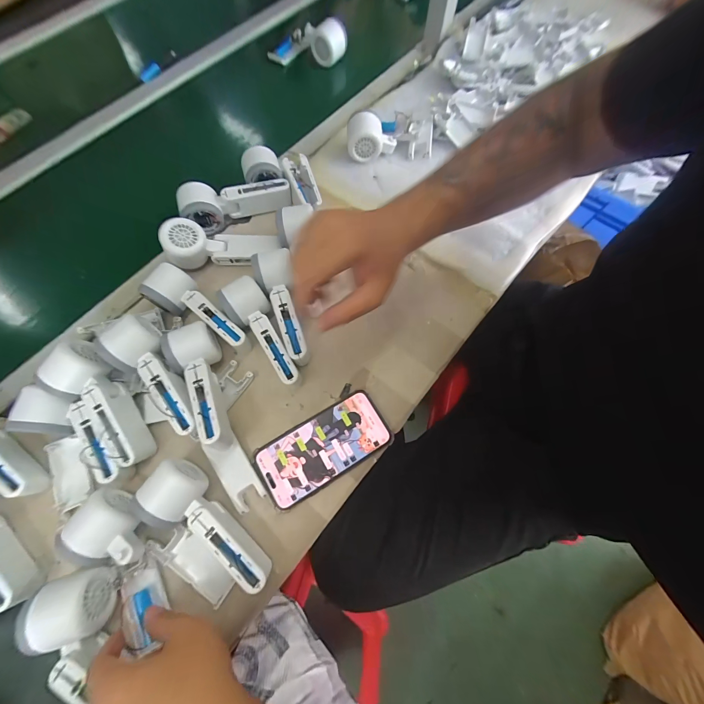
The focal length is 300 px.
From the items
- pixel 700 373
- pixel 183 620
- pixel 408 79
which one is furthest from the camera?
pixel 408 79

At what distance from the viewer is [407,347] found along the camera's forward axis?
41.9 cm

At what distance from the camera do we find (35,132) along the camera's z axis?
790 millimetres

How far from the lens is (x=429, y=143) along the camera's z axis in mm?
526

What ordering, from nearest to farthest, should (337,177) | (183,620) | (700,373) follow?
(183,620), (700,373), (337,177)

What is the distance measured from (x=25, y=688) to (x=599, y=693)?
1335 millimetres

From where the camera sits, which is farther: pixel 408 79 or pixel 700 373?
pixel 408 79

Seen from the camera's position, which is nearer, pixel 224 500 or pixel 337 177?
pixel 224 500

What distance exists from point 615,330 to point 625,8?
0.84m

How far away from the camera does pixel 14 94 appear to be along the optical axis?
715 mm

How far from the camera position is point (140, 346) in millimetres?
356

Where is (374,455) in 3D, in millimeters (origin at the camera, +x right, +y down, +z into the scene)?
(28, 129, 373)

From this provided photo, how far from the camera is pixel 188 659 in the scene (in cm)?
24.2

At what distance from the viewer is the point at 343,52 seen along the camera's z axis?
62.3 cm

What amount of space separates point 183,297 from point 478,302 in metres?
0.42

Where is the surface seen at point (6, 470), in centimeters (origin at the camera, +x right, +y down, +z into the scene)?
(-38.1, 13.1, 33.0)

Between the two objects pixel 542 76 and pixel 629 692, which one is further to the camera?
pixel 629 692

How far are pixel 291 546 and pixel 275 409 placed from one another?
6.25 inches

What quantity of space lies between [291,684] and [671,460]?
570mm

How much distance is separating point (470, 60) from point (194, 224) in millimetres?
619

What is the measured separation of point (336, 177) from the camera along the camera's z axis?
1.690ft

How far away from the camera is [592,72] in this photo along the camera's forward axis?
10.82 inches

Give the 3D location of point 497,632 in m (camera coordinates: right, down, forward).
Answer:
(0.429, 0.828, 0.879)
